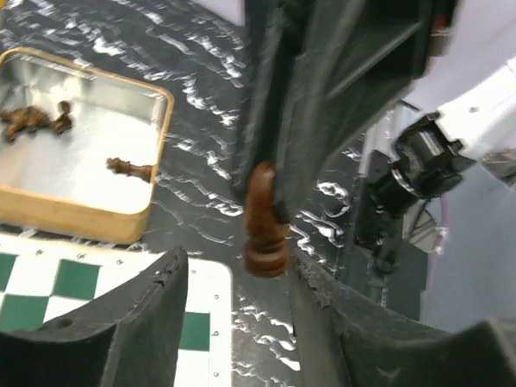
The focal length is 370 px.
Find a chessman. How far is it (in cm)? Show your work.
Position in the image: (121, 167)
Edge pixels: (107, 164), (151, 174)
Size in pixels = sqrt((151 - 107)^2 + (174 - 164)^2) = 45 px
True size: about 5.0 cm
Depth = focal length * true size / size in pixels = 370 * 5.0 / 45 = 41.1 cm
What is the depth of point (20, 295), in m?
0.321
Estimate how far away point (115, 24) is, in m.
0.567
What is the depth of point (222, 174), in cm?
47.7
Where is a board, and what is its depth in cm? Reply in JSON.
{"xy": [49, 275], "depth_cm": 33.8}
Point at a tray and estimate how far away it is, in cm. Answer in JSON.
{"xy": [115, 107], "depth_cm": 46.4}
